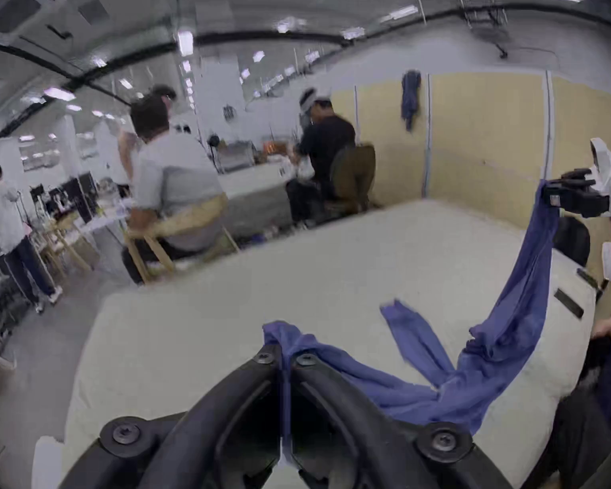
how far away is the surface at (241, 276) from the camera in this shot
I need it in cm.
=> Roughly 82.4cm from the viewpoint.
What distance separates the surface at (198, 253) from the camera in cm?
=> It's roughly 105.0cm from the lens.
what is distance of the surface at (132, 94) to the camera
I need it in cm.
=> Estimated at 457.2cm.
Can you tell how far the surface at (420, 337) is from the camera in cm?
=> Roughly 50.6cm from the viewpoint.
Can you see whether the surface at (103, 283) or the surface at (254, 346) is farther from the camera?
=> The surface at (103, 283) is farther.
